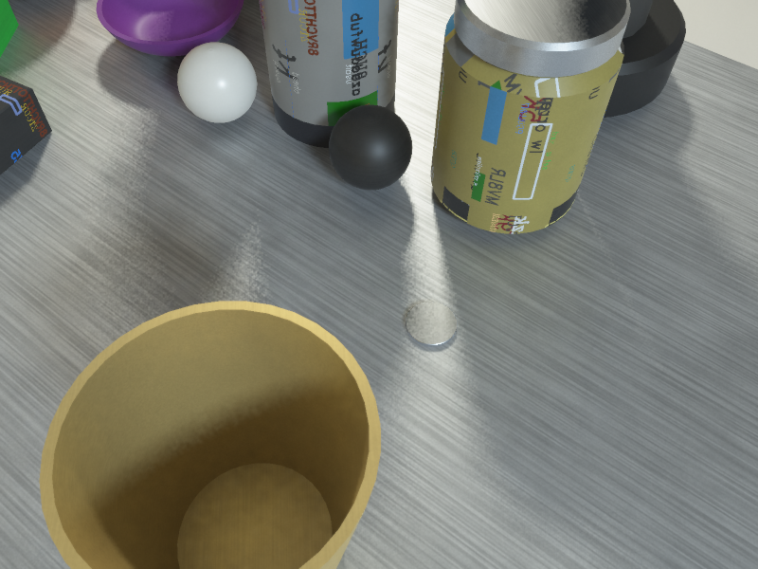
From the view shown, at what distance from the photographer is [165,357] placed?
8.23 inches

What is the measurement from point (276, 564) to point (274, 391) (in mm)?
62

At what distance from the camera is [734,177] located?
14.11 inches

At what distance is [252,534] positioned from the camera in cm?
24.8

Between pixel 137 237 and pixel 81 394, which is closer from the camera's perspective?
pixel 81 394

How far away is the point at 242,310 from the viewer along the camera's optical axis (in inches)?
8.02

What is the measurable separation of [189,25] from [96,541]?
12.84 inches

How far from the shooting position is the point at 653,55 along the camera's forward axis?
35.9 centimetres

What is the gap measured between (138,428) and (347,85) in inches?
7.55

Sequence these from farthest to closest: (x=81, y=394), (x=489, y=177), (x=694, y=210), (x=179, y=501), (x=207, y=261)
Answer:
(x=694, y=210)
(x=207, y=261)
(x=489, y=177)
(x=179, y=501)
(x=81, y=394)

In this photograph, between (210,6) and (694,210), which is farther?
(210,6)

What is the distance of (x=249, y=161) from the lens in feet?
1.18

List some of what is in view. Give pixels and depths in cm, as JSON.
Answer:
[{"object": "jar", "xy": [522, 106], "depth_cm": 26.8}, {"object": "coin", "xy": [431, 323], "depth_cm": 30.2}]

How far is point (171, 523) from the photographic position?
24.3 cm

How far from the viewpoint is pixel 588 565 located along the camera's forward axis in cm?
24.7

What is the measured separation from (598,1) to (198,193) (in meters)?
0.20

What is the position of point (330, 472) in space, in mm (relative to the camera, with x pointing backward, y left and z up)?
(-238, 16, -63)

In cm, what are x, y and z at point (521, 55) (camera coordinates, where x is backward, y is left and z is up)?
(-25.4, -5.1, 8.2)
